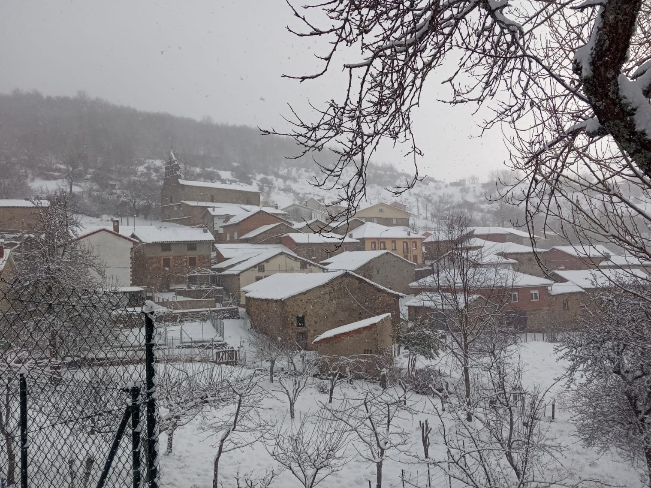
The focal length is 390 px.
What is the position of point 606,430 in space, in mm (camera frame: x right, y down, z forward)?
(6653, 4416, 9318)

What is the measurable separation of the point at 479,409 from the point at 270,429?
769cm

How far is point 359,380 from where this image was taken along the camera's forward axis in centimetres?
1453

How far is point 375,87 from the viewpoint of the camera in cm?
301

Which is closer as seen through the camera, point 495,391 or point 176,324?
point 495,391

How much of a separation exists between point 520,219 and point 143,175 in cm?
5650

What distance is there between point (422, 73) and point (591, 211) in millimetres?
1545

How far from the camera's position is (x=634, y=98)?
1.77 metres

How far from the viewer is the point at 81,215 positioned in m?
47.0

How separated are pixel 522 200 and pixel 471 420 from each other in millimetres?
10380

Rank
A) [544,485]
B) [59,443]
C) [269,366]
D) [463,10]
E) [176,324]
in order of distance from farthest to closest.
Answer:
[176,324] > [269,366] > [544,485] > [59,443] > [463,10]

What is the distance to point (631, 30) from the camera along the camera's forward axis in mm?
1728

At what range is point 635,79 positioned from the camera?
2014mm

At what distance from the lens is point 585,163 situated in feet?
8.68

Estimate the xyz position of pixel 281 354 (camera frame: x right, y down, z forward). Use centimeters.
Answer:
(-178, 445, 1571)

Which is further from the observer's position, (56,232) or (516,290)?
(516,290)

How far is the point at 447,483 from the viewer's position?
8.49 meters

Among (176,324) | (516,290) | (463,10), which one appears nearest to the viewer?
(463,10)

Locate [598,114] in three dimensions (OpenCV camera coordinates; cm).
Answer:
(131, -62, 189)

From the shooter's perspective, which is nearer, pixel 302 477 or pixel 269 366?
pixel 302 477

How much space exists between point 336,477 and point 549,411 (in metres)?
8.76

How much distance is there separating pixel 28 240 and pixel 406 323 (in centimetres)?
1931

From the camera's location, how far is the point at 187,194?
1868 inches
